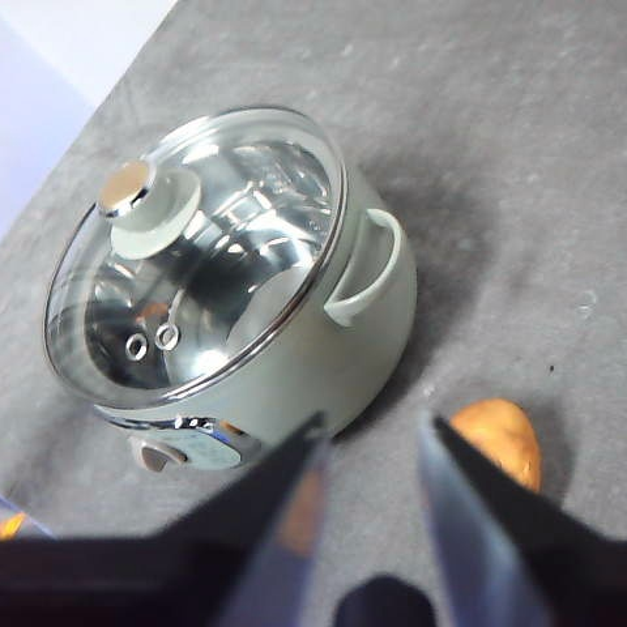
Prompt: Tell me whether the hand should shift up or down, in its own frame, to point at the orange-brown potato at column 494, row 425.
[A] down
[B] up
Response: [A] down

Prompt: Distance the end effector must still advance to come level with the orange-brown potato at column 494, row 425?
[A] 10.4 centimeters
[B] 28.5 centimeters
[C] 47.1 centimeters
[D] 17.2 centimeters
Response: [D] 17.2 centimeters

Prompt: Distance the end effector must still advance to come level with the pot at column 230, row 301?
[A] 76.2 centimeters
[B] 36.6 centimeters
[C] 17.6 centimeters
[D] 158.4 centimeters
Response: [B] 36.6 centimeters

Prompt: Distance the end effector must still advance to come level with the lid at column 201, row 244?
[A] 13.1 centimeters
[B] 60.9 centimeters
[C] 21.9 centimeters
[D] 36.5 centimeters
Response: [D] 36.5 centimeters

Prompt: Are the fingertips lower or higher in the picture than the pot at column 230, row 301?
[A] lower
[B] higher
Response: [A] lower

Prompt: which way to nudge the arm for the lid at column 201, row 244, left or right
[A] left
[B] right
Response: [A] left

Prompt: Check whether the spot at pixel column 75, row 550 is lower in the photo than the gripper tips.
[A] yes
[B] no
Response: [A] yes

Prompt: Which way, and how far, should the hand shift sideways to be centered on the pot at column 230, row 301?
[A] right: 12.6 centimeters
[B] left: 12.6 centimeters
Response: [B] left: 12.6 centimeters

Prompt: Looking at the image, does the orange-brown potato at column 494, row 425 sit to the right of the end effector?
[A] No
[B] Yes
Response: [B] Yes

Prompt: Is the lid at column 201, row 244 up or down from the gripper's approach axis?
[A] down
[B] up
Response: [A] down

